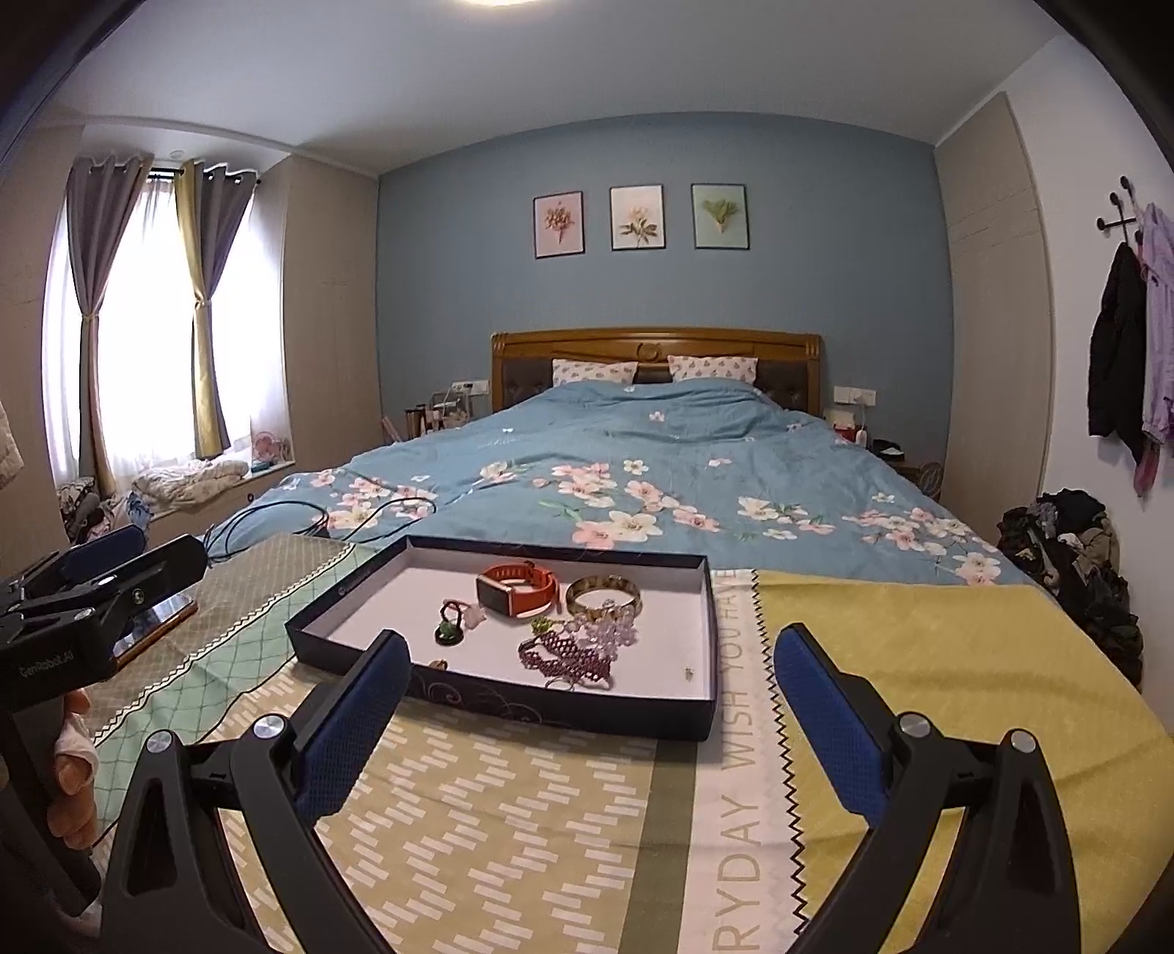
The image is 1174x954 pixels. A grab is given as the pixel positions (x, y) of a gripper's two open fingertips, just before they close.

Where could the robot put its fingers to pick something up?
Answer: [[465, 597], [569, 586]]

